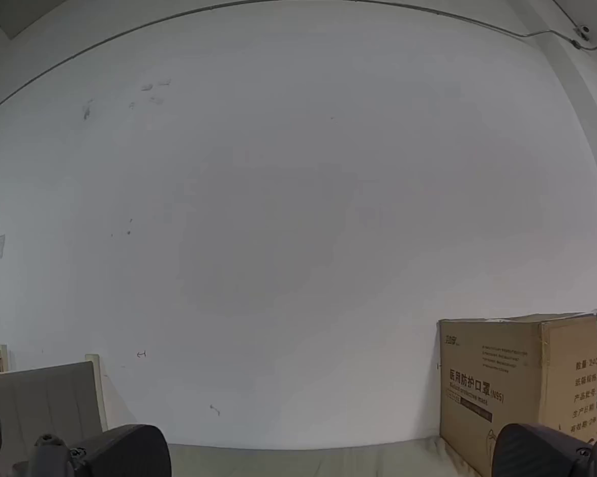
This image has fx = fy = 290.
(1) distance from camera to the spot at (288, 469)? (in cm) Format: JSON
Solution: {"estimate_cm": 77.3}
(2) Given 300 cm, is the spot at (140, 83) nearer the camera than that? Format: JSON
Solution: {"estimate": true}
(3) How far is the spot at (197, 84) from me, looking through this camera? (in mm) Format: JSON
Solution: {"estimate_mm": 1489}
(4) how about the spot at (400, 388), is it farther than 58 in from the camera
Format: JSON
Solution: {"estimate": false}
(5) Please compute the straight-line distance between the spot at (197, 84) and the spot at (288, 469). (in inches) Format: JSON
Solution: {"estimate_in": 75.3}
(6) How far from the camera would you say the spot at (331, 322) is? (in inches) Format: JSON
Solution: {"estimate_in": 43.4}
